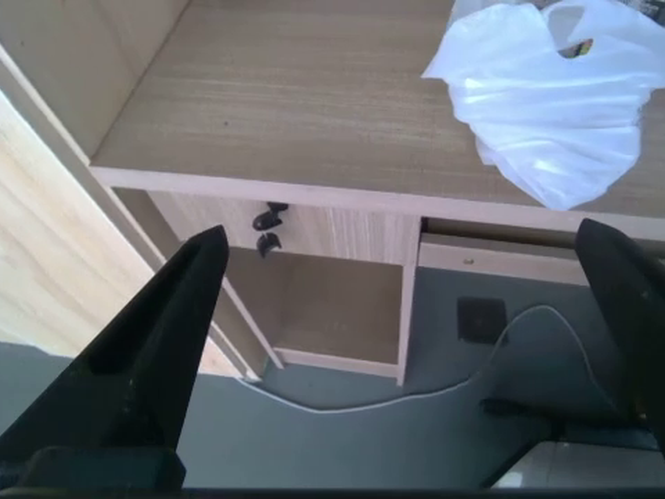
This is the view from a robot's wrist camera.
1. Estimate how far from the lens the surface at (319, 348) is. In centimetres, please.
87.1
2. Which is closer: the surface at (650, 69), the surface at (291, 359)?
surface at (650, 69)
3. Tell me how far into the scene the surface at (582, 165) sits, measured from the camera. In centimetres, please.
32.1
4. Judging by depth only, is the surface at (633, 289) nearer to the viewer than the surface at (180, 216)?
Yes.
